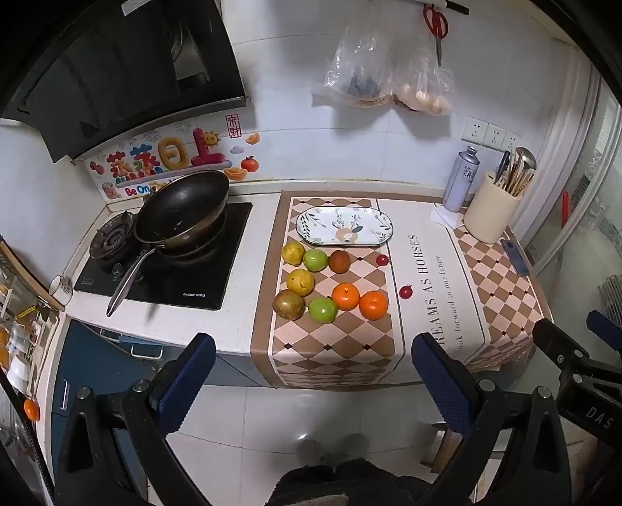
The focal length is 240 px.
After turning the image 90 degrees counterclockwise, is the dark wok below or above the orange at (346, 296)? below
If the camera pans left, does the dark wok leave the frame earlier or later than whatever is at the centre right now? later
